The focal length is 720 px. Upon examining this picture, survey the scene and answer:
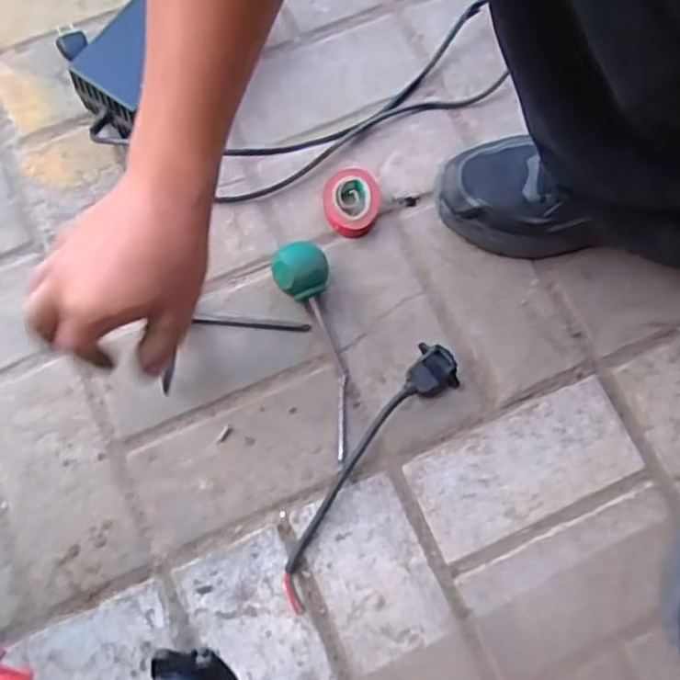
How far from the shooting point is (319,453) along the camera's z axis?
584mm

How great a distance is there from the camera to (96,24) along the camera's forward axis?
683 mm

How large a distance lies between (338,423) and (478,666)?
0.213 metres

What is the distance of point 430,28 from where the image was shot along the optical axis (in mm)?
697

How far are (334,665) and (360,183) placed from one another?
0.395 metres

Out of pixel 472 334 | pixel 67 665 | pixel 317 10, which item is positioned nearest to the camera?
pixel 67 665

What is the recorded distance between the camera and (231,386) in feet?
1.991

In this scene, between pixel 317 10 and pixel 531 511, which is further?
pixel 317 10

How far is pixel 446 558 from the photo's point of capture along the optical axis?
56.9cm

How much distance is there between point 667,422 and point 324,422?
285 millimetres

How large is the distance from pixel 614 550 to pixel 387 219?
0.334 meters

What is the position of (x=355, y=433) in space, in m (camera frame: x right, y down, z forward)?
(0.012, 0.076, 0.588)

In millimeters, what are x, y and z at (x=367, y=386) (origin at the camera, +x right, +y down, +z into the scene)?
(23, 39, 603)

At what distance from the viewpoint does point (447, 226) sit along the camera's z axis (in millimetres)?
636

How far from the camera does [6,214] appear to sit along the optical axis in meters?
0.633

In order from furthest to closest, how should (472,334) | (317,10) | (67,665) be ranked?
1. (317,10)
2. (472,334)
3. (67,665)

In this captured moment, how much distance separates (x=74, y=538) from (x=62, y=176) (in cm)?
31.2

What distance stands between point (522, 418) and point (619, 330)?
11.8cm

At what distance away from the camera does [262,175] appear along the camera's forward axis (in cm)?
63.6

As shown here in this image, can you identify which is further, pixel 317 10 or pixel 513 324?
pixel 317 10

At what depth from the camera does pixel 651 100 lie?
0.390 metres

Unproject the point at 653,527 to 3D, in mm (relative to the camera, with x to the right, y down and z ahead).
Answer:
(251, 150, 576)
